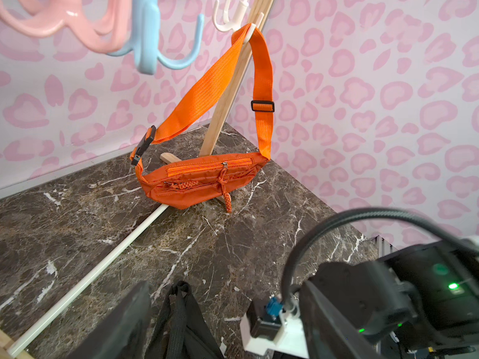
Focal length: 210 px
[request] Check whether the orange strap near (204, 94) sits less than 400 millimetres away from the jaw tips. Yes or no?
[reply] yes
[request] Check whether the orange bag near (186, 183) sits less than 700 millimetres away from the jaw tips. Yes or no?
[reply] yes
